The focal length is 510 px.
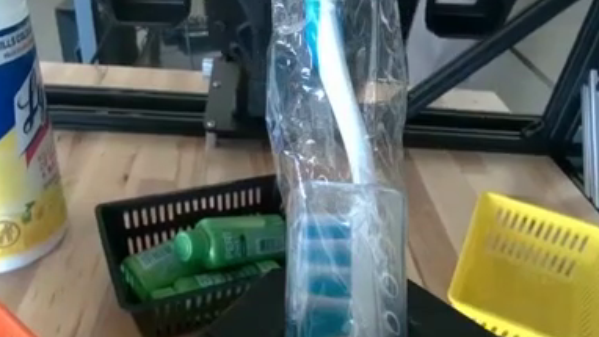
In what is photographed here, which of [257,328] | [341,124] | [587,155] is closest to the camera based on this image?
[257,328]

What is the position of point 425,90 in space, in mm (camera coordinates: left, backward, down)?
(-144, -595, -89)

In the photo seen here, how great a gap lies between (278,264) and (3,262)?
212 mm

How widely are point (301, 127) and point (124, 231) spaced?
13.15 inches

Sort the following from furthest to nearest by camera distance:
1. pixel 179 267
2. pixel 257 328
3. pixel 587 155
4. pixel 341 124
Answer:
pixel 587 155 → pixel 179 267 → pixel 341 124 → pixel 257 328

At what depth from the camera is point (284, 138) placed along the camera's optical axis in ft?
0.329

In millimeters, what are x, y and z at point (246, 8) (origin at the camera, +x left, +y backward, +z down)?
(20, -201, -61)

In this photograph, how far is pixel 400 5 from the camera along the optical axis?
8.30 inches

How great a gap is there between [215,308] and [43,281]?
14.6cm

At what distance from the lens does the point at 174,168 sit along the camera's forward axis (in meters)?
0.539

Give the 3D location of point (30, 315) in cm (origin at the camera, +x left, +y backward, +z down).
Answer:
(19.6, -35.5, 10.7)

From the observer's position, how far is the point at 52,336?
34.2 cm

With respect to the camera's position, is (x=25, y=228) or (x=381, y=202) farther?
(x=25, y=228)

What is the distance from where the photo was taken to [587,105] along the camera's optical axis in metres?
0.595

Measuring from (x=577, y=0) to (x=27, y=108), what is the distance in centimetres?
53.0

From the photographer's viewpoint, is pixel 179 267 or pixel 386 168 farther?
pixel 179 267

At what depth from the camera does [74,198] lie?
0.477 m

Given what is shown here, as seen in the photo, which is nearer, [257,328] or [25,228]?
[257,328]

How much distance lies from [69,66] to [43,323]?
46.8 cm

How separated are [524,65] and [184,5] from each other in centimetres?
342.3

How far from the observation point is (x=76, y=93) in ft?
2.021

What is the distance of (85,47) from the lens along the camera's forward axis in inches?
64.28

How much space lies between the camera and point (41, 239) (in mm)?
395
